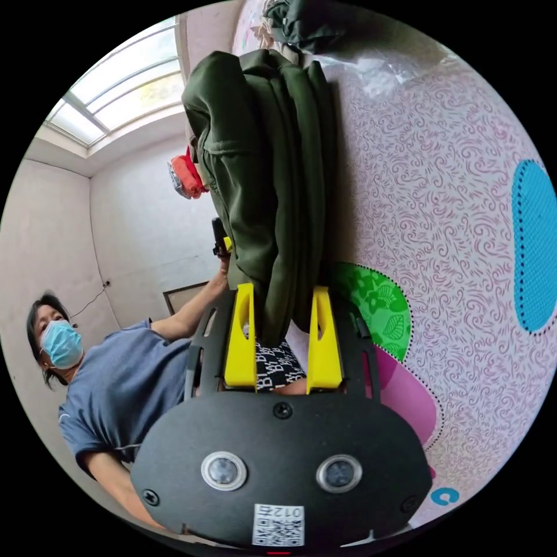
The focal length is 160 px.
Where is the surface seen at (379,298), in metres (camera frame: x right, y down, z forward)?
(0.055, 0.009, 0.081)

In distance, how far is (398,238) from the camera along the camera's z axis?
0.061 m

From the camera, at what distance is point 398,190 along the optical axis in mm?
53

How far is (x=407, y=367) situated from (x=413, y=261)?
0.184 feet

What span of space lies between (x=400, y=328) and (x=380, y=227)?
0.052 meters

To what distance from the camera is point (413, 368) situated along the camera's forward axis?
0.060 metres

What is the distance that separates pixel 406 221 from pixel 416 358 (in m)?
0.066

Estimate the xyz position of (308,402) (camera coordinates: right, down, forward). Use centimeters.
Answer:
(1.0, 4.0, 4.5)

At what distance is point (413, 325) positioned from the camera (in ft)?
0.198

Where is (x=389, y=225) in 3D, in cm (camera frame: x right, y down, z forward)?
(5.2, -2.7, 6.4)

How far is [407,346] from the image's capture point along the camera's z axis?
0.212 ft

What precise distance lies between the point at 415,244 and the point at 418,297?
0.077 ft

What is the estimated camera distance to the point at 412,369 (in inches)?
2.38

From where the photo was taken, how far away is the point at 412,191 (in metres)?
0.047

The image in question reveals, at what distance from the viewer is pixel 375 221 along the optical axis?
2.82 inches

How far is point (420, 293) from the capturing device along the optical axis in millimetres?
55

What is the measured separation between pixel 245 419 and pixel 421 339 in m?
0.081

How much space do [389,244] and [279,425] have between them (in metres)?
0.087
